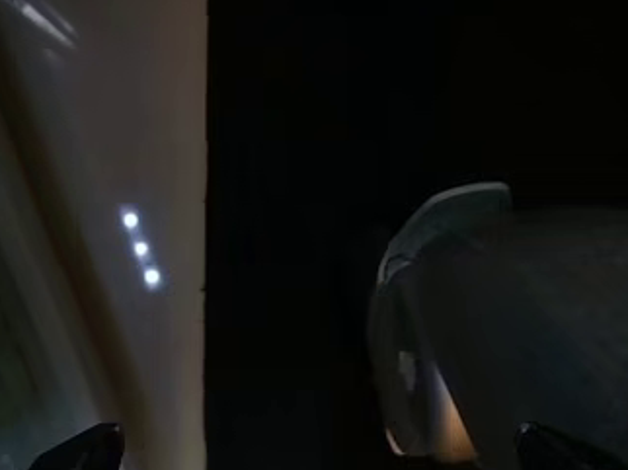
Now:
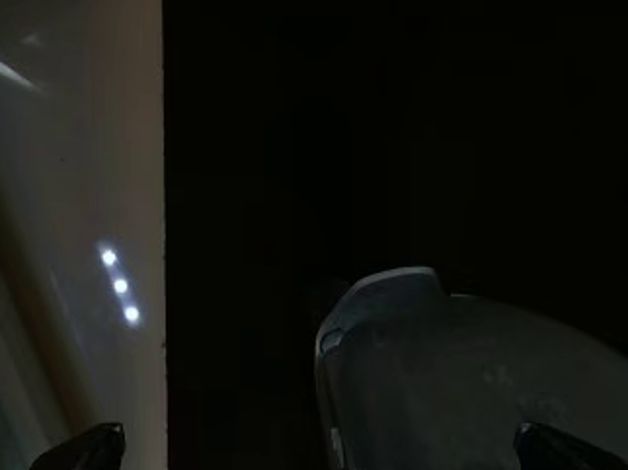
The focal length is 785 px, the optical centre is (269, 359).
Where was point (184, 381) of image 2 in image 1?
[221, 327]
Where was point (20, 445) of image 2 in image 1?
[60, 385]
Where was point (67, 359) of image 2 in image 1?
[104, 303]
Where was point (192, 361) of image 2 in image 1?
[230, 308]
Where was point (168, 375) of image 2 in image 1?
[206, 321]
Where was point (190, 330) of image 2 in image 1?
[228, 276]
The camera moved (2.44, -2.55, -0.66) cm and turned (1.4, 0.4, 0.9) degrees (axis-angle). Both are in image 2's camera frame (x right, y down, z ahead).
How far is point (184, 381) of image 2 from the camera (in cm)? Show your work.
Match in image 1: (221, 327)
Lens distortion: small
With the camera's turn undone = (221, 327) rotated by (-1.4, -0.4, -0.9) degrees = (215, 347)
Shift in y = 347 − 381 = -34 px
Pixels from centre = 347 − 359 = -12 px
Depth = (focal length × move down − pixels from centre × move ahead) ÷ shift = (785 × (-2.55) − (-12) × (-0.66)) ÷ (-34) = (-2001.75 − 7.92) ÷ (-34) = -2009.67 ÷ (-34) = 59.1 cm
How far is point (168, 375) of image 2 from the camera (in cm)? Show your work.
Match in image 1: (206, 321)
Lens distortion: small
With the camera's turn undone = (206, 321) rotated by (-1.4, -0.4, -0.9) degrees = (200, 341)
Shift in y = 341 − 375 = -34 px
Pixels from centre = 341 − 359 = -18 px
Depth = (focal length × move down − pixels from centre × move ahead) ÷ shift = (785 × (-2.55) − (-18) × (-0.66)) ÷ (-34) = (-2001.75 − 11.88) ÷ (-34) = -2013.63 ÷ (-34) = 59.2 cm
